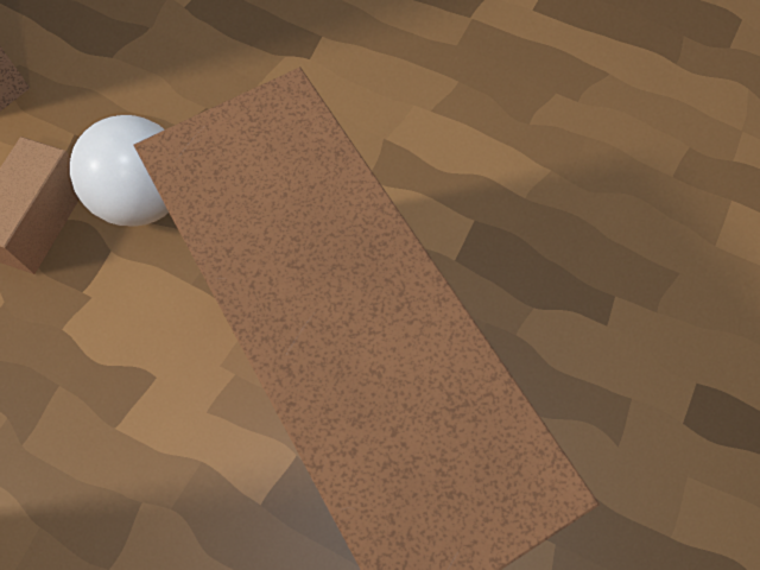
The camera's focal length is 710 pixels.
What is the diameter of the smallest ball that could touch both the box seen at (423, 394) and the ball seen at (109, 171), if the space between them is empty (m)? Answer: 0.038
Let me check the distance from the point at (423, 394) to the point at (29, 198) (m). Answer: 0.287
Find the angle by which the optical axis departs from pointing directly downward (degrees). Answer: 23
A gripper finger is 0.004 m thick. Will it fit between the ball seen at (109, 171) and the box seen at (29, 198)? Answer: Yes.
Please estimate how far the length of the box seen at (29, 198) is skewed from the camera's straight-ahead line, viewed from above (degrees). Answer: 21
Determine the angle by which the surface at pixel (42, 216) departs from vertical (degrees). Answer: 0
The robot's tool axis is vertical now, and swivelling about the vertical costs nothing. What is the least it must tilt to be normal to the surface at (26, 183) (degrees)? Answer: 0
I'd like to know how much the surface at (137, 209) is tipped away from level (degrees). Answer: 79
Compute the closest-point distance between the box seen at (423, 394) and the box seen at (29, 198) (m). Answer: 0.102
